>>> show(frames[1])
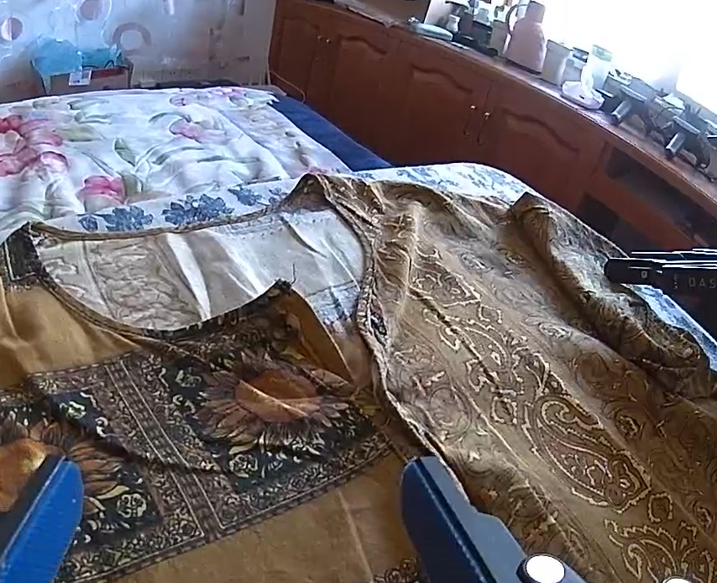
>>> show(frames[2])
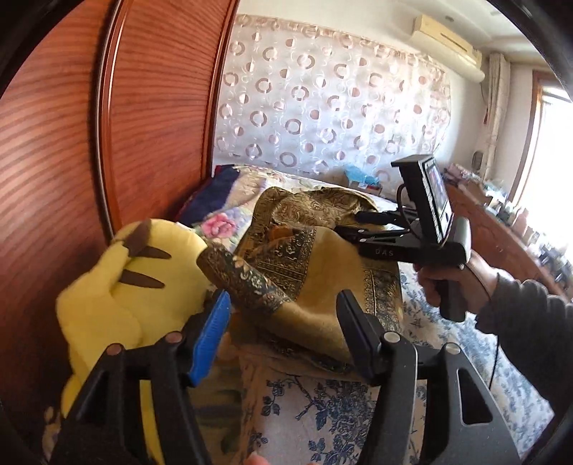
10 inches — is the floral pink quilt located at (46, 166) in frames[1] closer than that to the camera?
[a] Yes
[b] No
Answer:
b
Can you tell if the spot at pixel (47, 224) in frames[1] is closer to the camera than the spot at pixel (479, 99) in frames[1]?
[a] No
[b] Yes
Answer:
b
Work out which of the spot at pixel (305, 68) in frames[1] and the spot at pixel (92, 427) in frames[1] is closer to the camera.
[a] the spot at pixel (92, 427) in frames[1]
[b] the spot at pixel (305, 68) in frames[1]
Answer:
a
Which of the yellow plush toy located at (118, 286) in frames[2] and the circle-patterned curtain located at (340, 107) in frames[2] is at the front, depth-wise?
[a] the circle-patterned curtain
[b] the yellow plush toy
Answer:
b
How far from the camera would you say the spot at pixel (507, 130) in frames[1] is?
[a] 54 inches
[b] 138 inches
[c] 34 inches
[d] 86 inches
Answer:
a
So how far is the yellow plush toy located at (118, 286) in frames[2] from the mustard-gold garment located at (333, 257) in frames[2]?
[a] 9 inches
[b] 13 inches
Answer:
b
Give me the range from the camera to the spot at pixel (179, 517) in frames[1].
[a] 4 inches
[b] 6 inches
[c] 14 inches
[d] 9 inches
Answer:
b
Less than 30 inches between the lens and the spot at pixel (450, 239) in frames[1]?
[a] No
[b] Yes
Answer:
b
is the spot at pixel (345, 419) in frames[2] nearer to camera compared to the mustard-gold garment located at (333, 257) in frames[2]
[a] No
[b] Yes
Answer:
b
